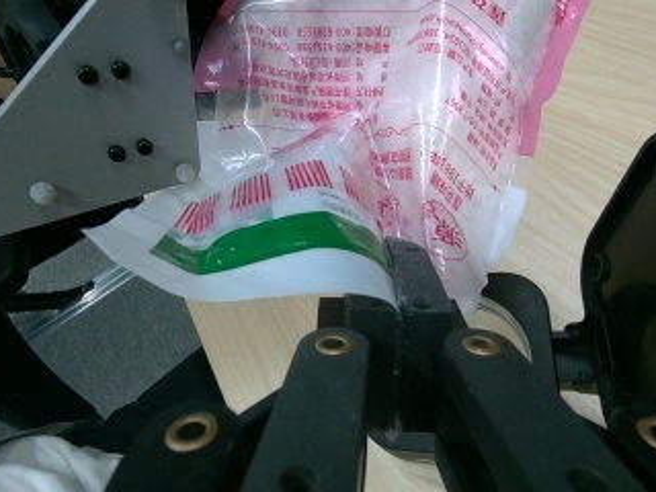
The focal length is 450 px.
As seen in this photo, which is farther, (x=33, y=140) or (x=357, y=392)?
(x=33, y=140)

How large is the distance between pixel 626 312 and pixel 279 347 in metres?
0.212

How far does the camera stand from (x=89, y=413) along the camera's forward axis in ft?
1.561

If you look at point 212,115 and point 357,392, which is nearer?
point 357,392

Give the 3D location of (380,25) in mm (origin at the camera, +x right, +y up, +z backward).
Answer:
(18, 75, -149)

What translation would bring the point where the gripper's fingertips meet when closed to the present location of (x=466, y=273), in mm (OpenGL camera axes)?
(31, -2, -29)

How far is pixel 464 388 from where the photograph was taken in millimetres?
64

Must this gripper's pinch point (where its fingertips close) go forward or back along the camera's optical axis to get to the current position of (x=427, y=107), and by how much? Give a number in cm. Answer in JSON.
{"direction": "forward", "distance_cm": 3.0}

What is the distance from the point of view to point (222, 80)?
153 millimetres

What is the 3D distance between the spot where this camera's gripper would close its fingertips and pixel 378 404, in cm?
3.8

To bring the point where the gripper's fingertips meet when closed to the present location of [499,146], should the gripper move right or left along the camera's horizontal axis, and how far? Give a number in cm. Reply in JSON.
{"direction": "right", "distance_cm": 4.6}

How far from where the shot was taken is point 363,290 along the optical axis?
0.084 meters

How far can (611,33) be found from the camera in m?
0.362

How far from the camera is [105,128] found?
109 mm

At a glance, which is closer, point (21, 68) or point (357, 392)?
point (357, 392)

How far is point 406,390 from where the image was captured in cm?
8.1

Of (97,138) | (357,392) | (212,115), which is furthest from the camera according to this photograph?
(212,115)

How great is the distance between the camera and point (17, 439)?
1.116 ft

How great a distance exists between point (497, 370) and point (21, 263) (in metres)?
0.408

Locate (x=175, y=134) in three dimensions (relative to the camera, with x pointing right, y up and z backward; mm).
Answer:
(-40, 29, -118)

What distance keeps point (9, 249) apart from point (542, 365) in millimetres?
401

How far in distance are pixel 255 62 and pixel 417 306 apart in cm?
11.0

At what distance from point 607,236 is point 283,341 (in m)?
0.209

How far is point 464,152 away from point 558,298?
0.501ft

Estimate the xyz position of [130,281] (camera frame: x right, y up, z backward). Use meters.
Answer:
(-0.584, -0.106, -1.334)

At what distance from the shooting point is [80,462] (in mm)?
325

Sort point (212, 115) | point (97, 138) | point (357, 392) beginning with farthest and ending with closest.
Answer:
point (212, 115) > point (97, 138) > point (357, 392)
